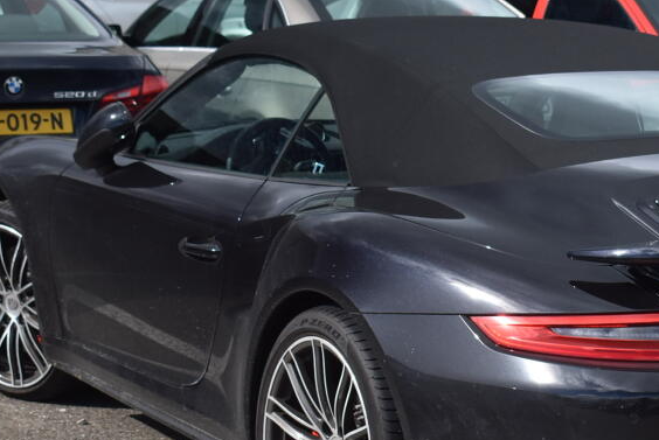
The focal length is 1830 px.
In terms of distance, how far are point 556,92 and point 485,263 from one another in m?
0.92

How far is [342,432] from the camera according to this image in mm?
4442

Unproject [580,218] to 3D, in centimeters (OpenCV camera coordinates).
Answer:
(58, 0, 421)

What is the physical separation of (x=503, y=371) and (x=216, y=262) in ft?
4.45

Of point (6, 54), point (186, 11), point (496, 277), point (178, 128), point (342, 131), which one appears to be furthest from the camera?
point (186, 11)

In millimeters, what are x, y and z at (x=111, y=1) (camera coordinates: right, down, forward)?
(-2569, -2583, 22079)

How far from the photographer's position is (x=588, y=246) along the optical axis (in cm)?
409

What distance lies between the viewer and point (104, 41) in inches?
359

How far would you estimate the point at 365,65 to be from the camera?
16.5 ft

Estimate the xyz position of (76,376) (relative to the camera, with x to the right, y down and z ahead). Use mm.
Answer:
(-836, 520, 6135)

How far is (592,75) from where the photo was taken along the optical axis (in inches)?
199

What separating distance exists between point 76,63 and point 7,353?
2124 millimetres

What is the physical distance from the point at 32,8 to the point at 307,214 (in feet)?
15.7

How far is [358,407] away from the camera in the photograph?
14.4 feet

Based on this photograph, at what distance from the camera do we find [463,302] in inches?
160

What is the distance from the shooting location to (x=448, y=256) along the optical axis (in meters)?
4.20

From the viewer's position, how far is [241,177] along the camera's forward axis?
5.20 metres

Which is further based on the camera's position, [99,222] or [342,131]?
[99,222]

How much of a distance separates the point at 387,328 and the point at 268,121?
122cm

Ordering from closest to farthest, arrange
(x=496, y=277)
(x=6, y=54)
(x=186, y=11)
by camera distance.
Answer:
(x=496, y=277) → (x=6, y=54) → (x=186, y=11)

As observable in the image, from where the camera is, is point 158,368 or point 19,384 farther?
point 19,384

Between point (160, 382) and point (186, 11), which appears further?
point (186, 11)

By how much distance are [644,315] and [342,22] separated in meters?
1.86
